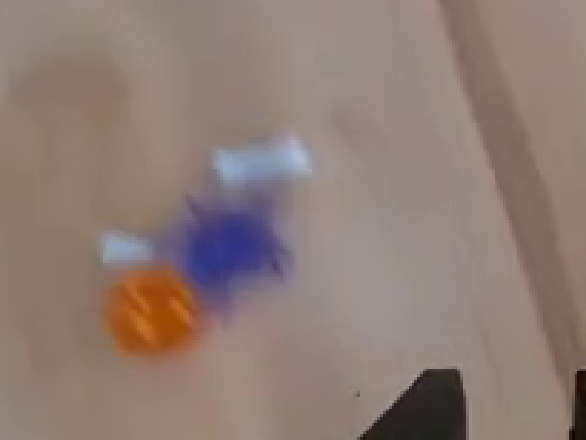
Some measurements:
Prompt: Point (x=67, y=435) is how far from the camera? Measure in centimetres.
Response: ~26.3 cm

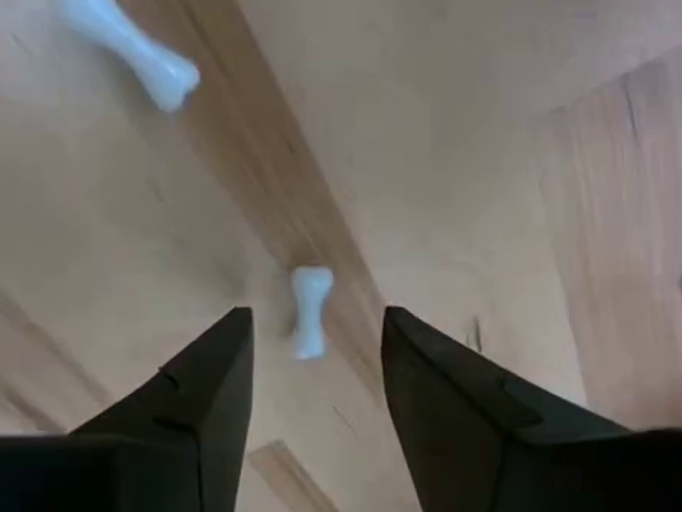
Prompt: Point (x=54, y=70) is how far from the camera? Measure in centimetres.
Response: ~8.0 cm

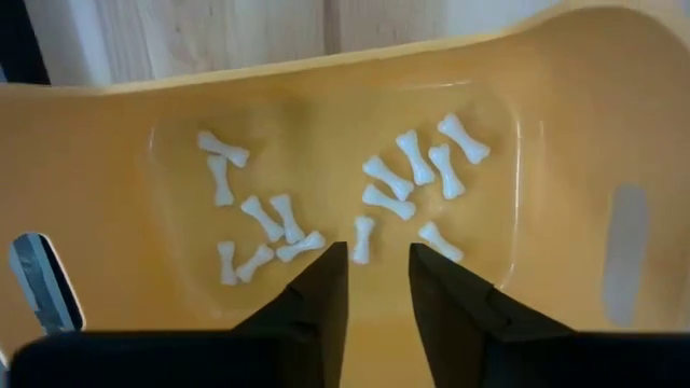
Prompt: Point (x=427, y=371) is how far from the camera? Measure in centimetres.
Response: ~15.3 cm

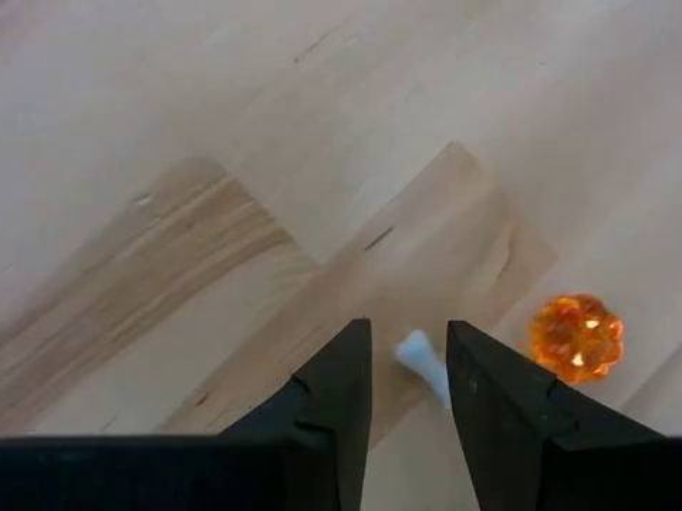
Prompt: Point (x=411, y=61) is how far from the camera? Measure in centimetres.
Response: ~11.6 cm

